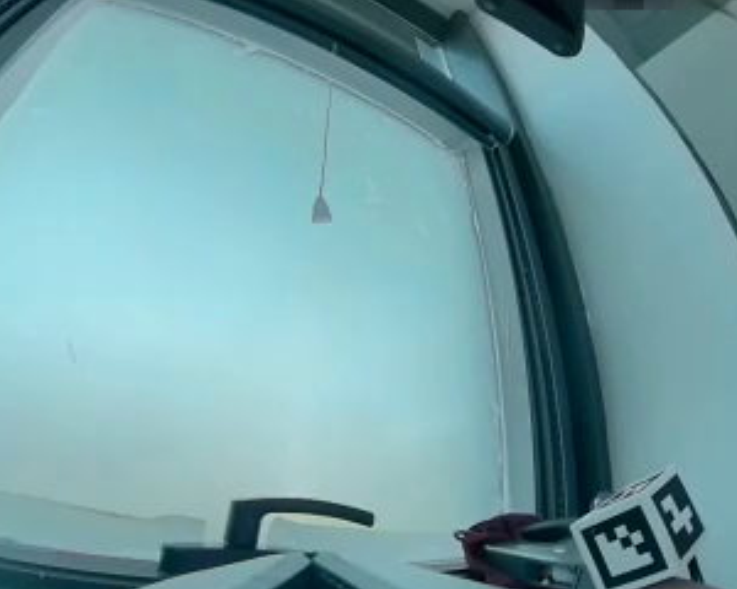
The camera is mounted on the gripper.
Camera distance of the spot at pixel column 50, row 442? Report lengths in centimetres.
About 20.3 centimetres.
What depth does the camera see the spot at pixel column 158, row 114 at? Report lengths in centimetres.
Somewhere near 40.5 centimetres.
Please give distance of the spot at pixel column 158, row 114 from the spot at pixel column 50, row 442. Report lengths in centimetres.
That's roughly 39.5 centimetres.
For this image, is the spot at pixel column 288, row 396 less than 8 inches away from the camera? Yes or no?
No
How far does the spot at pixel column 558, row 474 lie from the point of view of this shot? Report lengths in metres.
I'd say 0.425 metres.
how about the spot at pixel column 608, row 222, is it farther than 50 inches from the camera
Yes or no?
No
